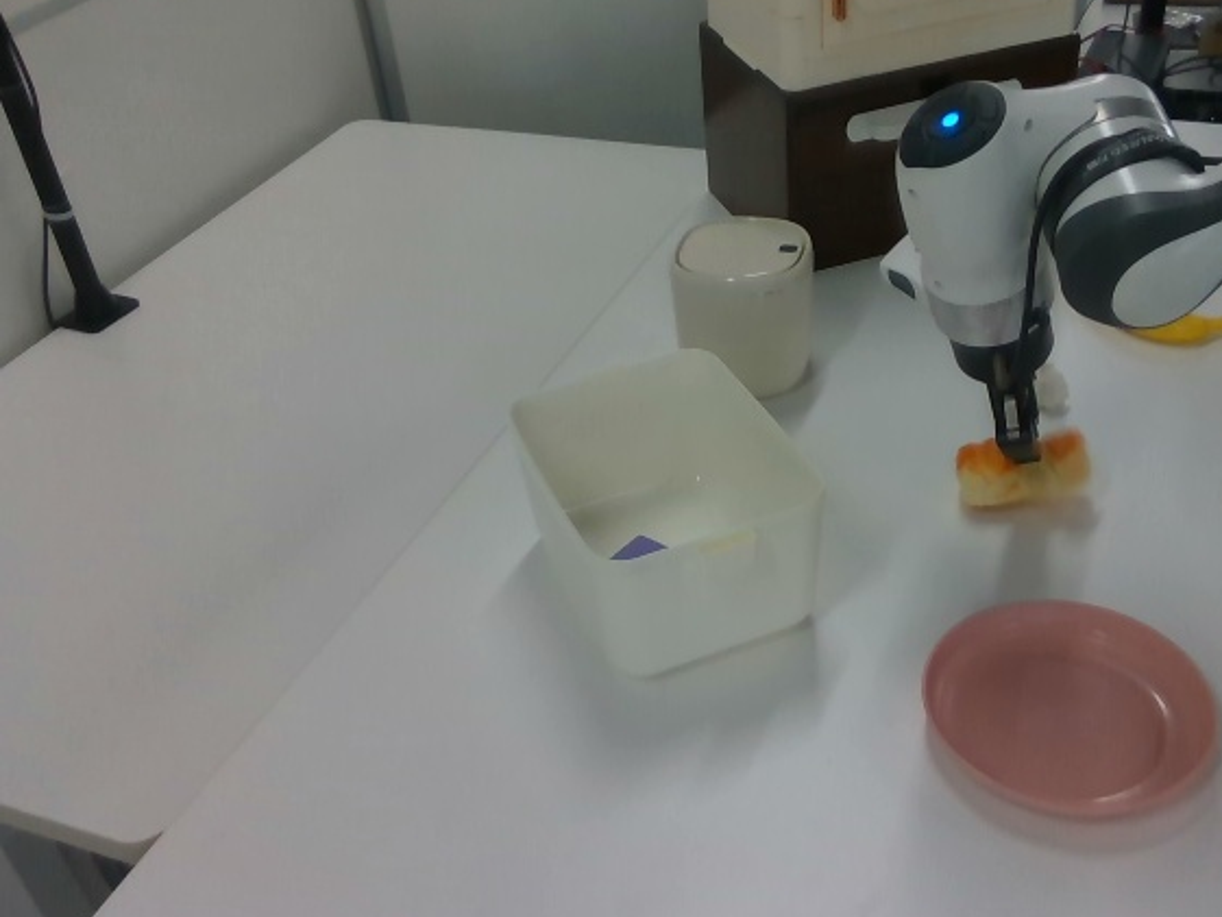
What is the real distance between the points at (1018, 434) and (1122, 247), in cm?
24.2
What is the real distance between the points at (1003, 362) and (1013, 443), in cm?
7.1
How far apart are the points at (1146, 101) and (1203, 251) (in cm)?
12.6
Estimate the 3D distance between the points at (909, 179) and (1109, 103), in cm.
13.4
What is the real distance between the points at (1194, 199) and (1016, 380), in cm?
23.9
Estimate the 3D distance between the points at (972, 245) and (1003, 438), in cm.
19.3
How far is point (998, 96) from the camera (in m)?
0.82
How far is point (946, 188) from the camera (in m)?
0.83
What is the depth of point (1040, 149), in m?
0.84
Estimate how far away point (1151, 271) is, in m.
0.78
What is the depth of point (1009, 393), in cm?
99.8
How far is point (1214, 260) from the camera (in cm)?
78.6
